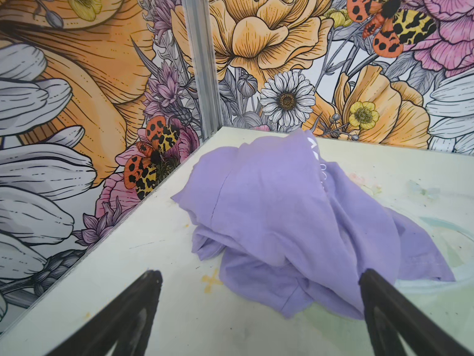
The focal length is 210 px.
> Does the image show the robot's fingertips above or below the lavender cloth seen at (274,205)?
Below
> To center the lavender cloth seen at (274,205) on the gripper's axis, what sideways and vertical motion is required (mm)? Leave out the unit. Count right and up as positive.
14, -20
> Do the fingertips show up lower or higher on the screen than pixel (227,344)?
Higher
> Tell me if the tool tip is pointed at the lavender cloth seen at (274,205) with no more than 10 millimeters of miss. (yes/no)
No
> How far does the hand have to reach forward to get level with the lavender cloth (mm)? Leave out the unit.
82
